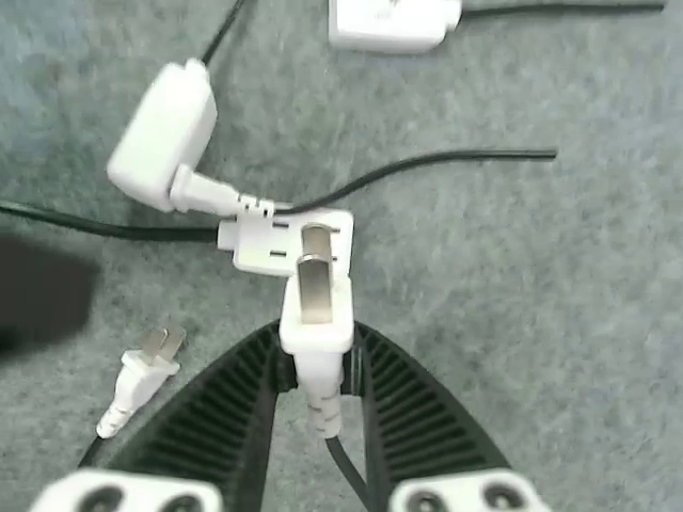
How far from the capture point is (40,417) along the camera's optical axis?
0.20 metres

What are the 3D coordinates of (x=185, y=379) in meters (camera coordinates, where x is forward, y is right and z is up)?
(0.213, -0.074, -0.054)

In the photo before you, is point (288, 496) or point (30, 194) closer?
point (30, 194)

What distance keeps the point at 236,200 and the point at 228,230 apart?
0.02 meters

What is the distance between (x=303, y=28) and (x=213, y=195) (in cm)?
8.9

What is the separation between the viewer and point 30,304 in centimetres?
19.5

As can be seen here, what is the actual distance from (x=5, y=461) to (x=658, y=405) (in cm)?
33.2

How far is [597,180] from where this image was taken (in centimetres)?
25.8

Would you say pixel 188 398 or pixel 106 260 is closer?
pixel 188 398

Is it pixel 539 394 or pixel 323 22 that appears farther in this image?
pixel 539 394

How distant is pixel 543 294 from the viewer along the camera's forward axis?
254mm

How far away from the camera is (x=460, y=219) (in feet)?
0.79

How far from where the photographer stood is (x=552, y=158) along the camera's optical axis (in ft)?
0.82

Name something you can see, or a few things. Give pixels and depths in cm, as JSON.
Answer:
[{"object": "larger white socket block", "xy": [161, 140], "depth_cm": 17.5}, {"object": "white two-prong plug", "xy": [317, 309], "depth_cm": 10.3}]

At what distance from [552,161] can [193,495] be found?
0.24m

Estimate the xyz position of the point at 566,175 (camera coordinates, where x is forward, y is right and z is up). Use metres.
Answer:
(0.253, 0.112, 0.042)

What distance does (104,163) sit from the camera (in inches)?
7.80

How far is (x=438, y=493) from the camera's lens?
0.07 m
